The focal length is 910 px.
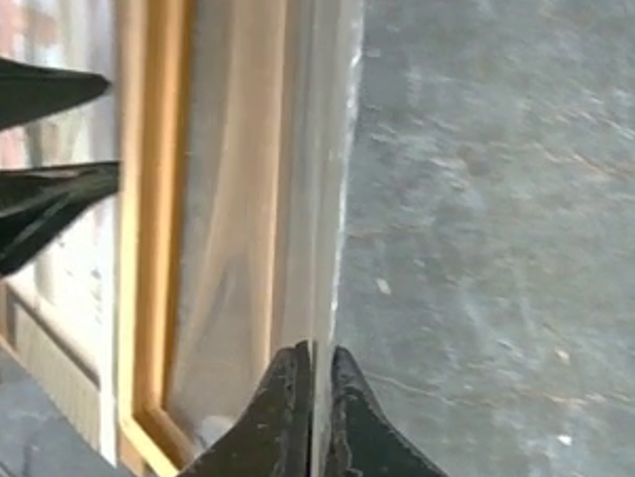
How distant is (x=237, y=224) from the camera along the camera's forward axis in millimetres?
370

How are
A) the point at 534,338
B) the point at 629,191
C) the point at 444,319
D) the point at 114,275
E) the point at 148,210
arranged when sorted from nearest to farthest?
the point at 629,191 < the point at 534,338 < the point at 444,319 < the point at 148,210 < the point at 114,275

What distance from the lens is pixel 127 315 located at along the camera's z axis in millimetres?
433

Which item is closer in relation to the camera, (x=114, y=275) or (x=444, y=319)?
(x=444, y=319)

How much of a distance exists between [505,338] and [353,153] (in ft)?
0.270

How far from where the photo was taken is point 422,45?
26.8 centimetres

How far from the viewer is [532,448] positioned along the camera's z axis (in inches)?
10.19

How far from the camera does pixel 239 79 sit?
0.350 metres

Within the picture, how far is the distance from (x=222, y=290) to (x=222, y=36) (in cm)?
10.6

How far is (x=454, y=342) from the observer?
277 millimetres

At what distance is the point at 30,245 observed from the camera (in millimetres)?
392

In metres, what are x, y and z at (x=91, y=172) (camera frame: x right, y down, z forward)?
(-0.096, -0.028, 0.388)

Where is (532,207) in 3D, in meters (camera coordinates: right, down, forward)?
(0.058, -0.008, 0.245)

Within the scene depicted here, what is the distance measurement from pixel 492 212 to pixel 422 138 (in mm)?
34

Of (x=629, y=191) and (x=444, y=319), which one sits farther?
(x=444, y=319)

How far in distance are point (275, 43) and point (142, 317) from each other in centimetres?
16.4

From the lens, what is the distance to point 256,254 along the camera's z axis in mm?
363

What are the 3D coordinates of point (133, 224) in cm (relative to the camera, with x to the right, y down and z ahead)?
(-8.2, -0.6, 40.8)

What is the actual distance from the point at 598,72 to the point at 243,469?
16.3cm

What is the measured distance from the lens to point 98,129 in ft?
1.480

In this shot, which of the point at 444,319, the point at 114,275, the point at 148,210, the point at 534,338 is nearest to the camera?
the point at 534,338

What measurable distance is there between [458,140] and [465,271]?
3.8cm

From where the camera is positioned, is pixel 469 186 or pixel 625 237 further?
pixel 469 186
